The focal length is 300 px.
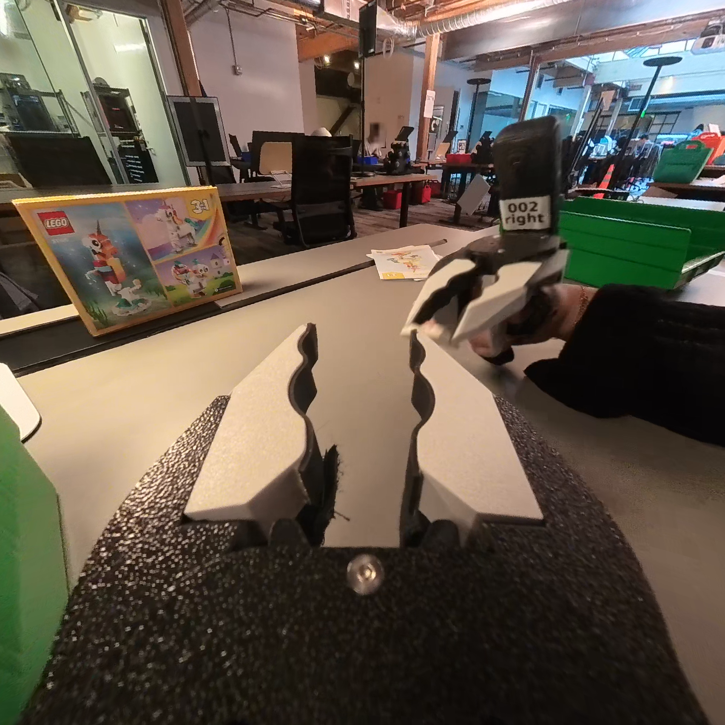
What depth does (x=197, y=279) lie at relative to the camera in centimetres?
41.5

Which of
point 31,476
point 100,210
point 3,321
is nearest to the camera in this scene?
point 31,476

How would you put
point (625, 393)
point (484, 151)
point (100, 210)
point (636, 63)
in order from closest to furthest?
1. point (625, 393)
2. point (100, 210)
3. point (484, 151)
4. point (636, 63)

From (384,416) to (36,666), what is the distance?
211 millimetres

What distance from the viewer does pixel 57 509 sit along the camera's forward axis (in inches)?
7.30

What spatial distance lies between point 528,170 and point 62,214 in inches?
16.84

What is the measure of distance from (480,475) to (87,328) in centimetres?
44.5

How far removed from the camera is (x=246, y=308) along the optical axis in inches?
16.78

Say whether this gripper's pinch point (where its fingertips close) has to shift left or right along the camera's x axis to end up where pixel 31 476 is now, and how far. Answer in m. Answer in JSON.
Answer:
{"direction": "left", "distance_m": 0.181}

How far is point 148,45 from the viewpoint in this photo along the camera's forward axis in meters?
4.287

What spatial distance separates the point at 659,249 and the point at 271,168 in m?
2.667

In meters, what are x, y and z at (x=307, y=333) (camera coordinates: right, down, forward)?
(-0.023, -0.012, 0.126)

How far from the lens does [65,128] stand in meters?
4.220

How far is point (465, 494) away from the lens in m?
0.066

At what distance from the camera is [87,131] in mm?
4374

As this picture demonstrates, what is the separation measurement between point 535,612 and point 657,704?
16 millimetres

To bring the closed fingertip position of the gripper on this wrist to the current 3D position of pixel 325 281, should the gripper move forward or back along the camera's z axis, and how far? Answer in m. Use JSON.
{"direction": "forward", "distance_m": 0.363}

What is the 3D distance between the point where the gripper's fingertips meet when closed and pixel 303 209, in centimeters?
222.2

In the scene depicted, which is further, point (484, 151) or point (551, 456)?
point (484, 151)

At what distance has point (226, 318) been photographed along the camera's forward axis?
1.312ft

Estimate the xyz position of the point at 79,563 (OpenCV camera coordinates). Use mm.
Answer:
(-153, 109, 165)

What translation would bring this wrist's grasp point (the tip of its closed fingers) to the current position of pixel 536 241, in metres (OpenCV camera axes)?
(0.144, -0.085, 0.100)

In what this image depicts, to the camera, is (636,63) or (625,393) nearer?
(625,393)

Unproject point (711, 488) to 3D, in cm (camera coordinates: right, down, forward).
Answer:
(23.5, 8.4, 20.5)

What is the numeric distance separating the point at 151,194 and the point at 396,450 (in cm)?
38.6

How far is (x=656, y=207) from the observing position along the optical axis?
21.56 inches

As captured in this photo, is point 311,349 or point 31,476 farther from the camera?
point 31,476
